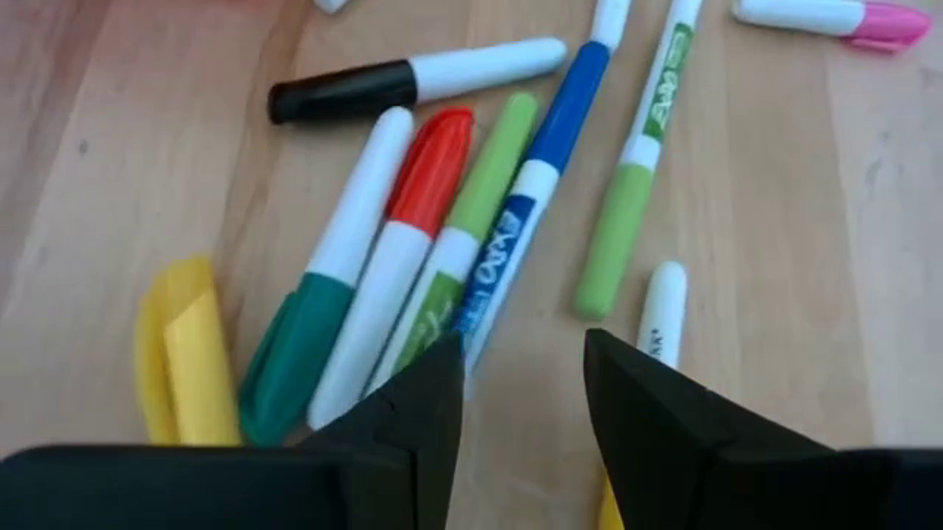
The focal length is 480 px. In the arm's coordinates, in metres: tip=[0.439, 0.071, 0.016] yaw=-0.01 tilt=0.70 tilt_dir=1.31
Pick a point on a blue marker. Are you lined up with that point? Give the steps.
Blue marker: at (479, 324)
Going straight down, the gripper lands at: (498, 357)
Offset right in the image ≈ -0.006 m
Offset up in the image ≈ 0.007 m
Image right, in the arm's axes = (cos(yaw), sin(yaw)) = (cos(-0.01), sin(-0.01)) = (1.000, -0.010)
Image up, in the arm's axes = (-sin(yaw), cos(yaw)) = (0.010, 1.000)
Move = offset right × image right + offset up × image up = -0.006 × (1.000, -0.010) + 0.007 × (0.010, 1.000) = (-0.006, 0.007) m
New position = tip + move = (0.439, 0.071) + (-0.006, 0.007) = (0.433, 0.078) m
Length of the move = √((-0.006)² + 0.007²) = 0.009 m
Lined up (within 0.02 m)? 0.009 < 0.02, so yes
